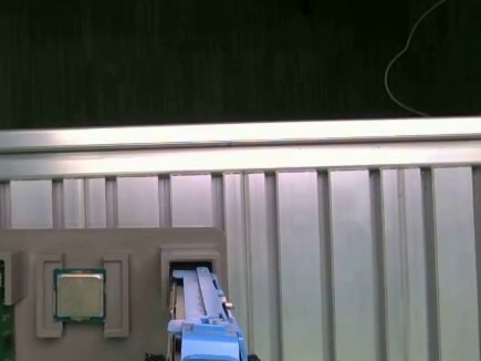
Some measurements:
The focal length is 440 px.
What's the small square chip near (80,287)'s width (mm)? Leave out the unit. 35
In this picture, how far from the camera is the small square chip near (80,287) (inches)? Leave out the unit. 12.0
